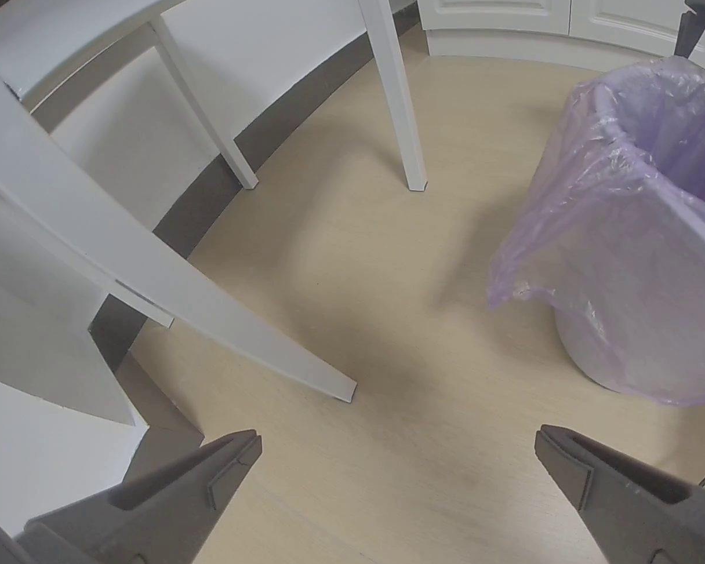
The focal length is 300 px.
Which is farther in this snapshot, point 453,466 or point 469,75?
point 469,75

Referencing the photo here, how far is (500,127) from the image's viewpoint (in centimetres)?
49.1

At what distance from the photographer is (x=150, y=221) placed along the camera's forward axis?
0.493m

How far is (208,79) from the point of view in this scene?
1.629 ft

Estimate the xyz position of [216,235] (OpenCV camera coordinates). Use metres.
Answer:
(-0.271, -0.093, 0.576)

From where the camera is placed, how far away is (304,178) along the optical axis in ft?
1.894

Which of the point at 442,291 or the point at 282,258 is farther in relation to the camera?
the point at 282,258

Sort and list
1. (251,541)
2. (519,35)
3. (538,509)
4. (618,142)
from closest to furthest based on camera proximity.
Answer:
(618,142) → (538,509) → (251,541) → (519,35)

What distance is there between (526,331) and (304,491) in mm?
306

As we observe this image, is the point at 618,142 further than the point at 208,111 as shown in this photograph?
No

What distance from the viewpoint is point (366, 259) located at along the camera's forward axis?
16.69 inches

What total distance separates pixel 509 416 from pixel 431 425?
0.081 m

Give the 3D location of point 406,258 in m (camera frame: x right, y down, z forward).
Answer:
(0.073, -0.033, 0.403)

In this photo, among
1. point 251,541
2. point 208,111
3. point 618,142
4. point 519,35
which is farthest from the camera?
point 519,35

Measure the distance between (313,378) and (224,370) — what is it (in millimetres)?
221

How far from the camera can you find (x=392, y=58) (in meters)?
0.291

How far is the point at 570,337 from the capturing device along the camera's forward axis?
0.253 metres

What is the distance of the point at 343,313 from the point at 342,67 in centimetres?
76.9

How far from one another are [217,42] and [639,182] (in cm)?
70.0

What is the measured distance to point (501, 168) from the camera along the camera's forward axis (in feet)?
1.428

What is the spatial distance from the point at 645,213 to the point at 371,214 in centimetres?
39.7

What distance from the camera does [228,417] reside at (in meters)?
0.366

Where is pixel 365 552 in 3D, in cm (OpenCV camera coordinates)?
(0.5, 27.2, 23.8)
